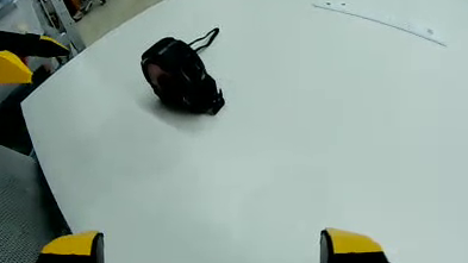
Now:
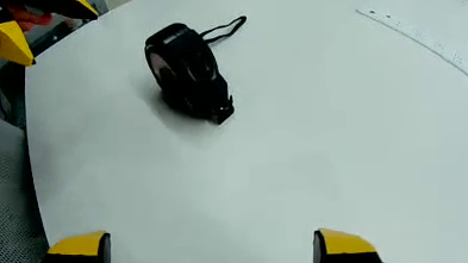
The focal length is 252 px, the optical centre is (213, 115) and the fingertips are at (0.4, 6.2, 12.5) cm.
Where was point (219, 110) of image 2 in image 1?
[212, 103]
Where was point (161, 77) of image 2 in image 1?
[159, 85]
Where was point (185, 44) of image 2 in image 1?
[176, 52]
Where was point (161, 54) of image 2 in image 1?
[158, 63]
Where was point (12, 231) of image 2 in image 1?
[36, 245]
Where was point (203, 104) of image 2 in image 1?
[198, 99]
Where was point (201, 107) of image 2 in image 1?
[197, 103]
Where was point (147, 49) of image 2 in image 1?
[143, 62]
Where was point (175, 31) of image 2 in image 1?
[166, 43]
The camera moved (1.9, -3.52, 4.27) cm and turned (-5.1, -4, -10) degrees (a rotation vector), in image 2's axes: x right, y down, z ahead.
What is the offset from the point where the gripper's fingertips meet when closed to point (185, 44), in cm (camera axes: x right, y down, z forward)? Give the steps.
In image 1: (176, 52)
Lens distortion: small
Corrected for the turn = (176, 52) rotated by (5.1, 4, 10) degrees = (207, 24)
Shift in x = 207 - 185 = 22 px
Pixels from centre = 207 - 213 = -6 px
Depth = (focal length × move right - pixels from centre × move ahead) / shift = (252 × 1.9 - (-6) × 4.27) / 22 = (478.8 - (-25.62)) / 22 = 504.42 / 22 = 22.9 cm
Right of the camera ≈ -2.7 cm
Down from the camera ≈ -6.7 cm
From the fingertips = (right, down, depth) - fingertips = (-2.7, -6.7, 22.9) - (0.4, 6.2, 12.5) = (-3.1, -12.9, 10.4) cm
Would closing now pinch that exact spot? no
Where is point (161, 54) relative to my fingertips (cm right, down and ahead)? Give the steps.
In image 1: (158, 63)
Lens distortion: small
Corrected for the turn = (158, 63) rotated by (5.1, 4, 10) degrees = (187, 33)
Shift in x = 187 - 161 = 26 px
Pixels from centre = 187 - 213 = -26 px
Depth = (focal length × move right - pixels from centre × move ahead) / shift = (252 × 1.9 - (-26) × 4.27) / 26 = (478.8 - (-111.02)) / 26 = 589.82 / 26 = 22.7 cm
Right of the camera ≈ -4.9 cm
Down from the camera ≈ -5.7 cm
From the fingertips = (right, down, depth) - fingertips = (-4.9, -5.7, 22.7) - (0.4, 6.2, 12.5) = (-5.3, -11.9, 10.2) cm
Would closing now pinch that exact spot? no
